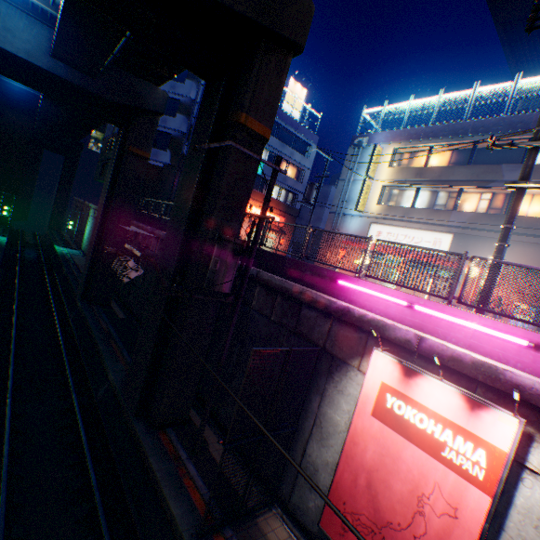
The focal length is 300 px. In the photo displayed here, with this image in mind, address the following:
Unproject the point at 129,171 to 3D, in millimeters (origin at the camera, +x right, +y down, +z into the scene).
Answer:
(-9556, -6737, 20387)

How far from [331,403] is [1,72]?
24.0 meters

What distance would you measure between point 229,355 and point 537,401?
30.2 ft

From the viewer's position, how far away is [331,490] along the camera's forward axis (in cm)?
685

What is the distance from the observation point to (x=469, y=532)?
4.89 metres

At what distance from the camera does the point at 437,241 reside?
1970 centimetres

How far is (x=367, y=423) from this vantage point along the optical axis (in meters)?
6.48

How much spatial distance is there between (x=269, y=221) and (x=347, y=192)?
15.1 m

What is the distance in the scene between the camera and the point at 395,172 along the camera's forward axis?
74.0ft

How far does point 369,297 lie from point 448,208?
1634 centimetres

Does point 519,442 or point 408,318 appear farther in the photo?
point 408,318

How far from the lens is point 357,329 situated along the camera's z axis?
773 centimetres

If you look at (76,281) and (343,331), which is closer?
(343,331)

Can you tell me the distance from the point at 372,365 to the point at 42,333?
19043mm

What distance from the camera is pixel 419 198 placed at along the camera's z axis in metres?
21.9

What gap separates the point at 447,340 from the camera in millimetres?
6468

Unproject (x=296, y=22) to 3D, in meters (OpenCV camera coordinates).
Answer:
(0.84, -7.91, 9.44)

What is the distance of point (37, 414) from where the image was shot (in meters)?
11.4

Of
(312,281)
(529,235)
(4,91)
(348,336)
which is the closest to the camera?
(348,336)

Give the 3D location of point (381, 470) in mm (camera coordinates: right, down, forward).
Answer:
(2293, 4116, 6095)

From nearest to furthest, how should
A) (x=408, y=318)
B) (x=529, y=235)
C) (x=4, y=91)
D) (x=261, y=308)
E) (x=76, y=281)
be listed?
(x=408, y=318)
(x=261, y=308)
(x=529, y=235)
(x=76, y=281)
(x=4, y=91)

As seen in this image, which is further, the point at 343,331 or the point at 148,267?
the point at 148,267

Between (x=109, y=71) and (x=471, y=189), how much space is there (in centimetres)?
2343
